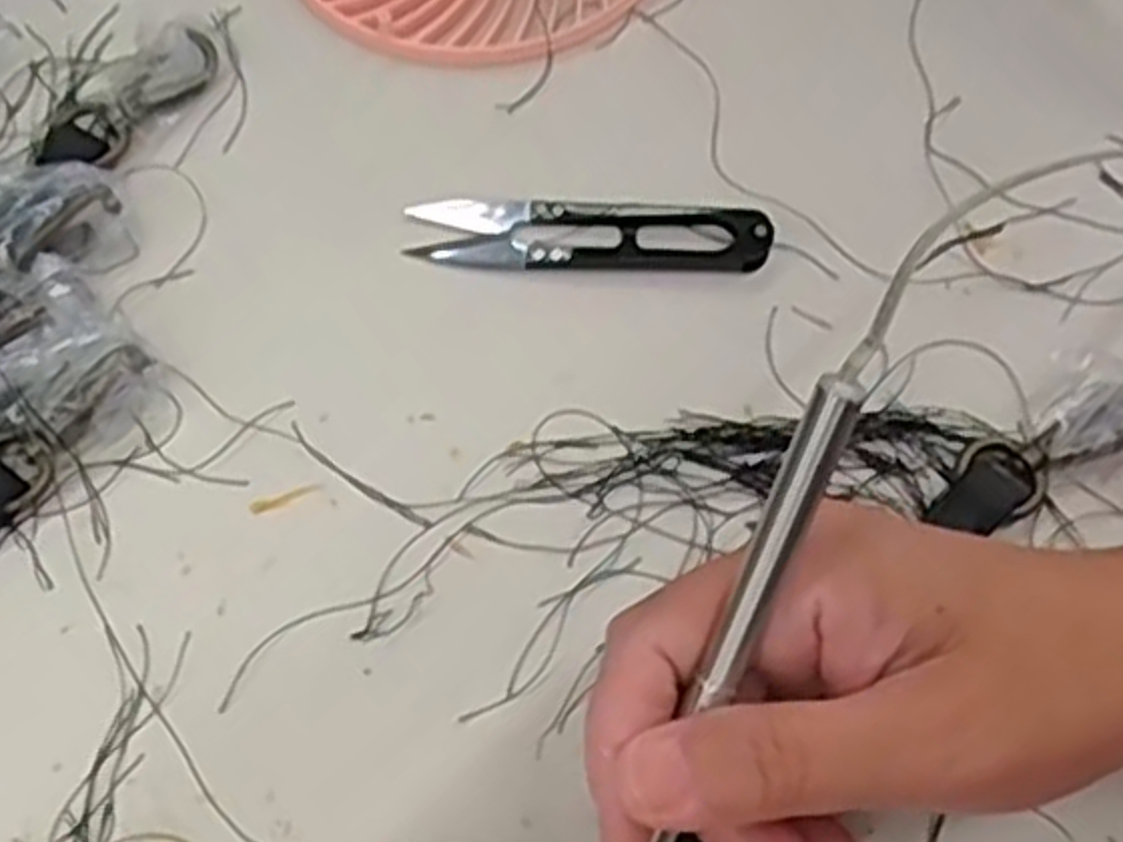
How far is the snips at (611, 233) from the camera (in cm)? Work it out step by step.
Endpoints: (408, 221), (772, 224)
Actual size ~ 10.4 cm
Apparent size = sqrt((772 - 408)**2 + (224 - 221)**2) = 364 px
Focal length ~ 1210 px
Distance = focal length * actual size / apparent size = 1210 * 10.4 / 364 = 34.6 cm
